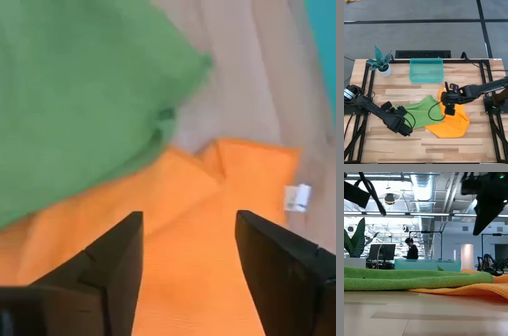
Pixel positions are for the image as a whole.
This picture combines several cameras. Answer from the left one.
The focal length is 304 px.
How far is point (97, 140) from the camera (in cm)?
22.5
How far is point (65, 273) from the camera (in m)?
0.062
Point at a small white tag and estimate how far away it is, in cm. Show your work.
Position in the image: (296, 197)
Endpoints: (298, 185), (298, 211)
Apparent size = 211 - 185 = 26 px
True size ~ 2.2 cm
Depth = focal length * true size / apparent size = 304 * 2.2 / 26 = 25.7 cm
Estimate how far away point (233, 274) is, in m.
0.235
